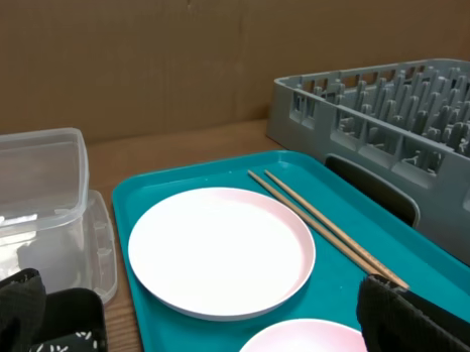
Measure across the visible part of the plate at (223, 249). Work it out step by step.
Actual size ≈ 18.3 cm
Edge pixels: (128, 254), (315, 254)
Apparent size = 315 − 128 = 187 px
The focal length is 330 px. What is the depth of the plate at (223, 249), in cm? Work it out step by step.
Distance = focal length × actual size ÷ apparent size = 330 × 18.3 ÷ 187 = 32.3 cm
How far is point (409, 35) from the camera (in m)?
0.73
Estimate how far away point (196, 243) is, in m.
0.35
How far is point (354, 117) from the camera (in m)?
0.44
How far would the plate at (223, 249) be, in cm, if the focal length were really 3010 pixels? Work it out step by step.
Distance = focal length × actual size ÷ apparent size = 3010 × 18.3 ÷ 187 = 294.6 cm
